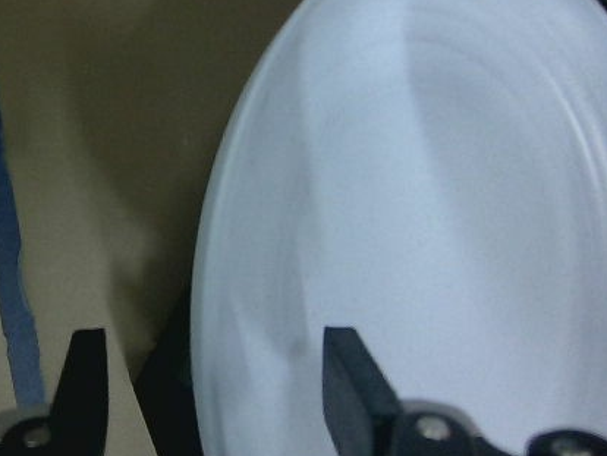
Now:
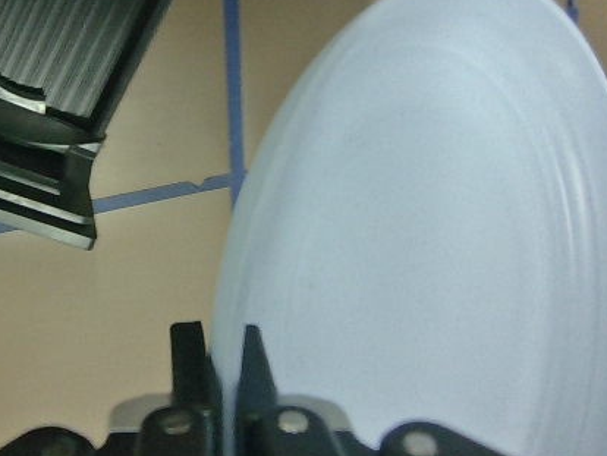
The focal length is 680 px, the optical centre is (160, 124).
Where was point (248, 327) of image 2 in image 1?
on the gripper
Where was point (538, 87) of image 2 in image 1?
out of view
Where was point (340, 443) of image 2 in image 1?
on the gripper
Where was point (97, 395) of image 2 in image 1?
out of view
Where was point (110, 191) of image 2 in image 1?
hidden
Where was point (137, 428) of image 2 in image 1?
on the gripper
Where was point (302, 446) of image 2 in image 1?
on the gripper
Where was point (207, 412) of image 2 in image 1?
on the gripper
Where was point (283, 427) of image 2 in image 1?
on the gripper
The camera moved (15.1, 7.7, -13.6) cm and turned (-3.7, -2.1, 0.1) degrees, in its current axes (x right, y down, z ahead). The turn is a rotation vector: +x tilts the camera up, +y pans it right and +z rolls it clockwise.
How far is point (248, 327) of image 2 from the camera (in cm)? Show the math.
In image 1: it moves with the camera, so can't triangulate
Estimated depth ≈ 15.3 cm
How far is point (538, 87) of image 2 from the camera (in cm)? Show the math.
In image 1: out of view, so can't triangulate
Estimated depth ≈ 23.1 cm
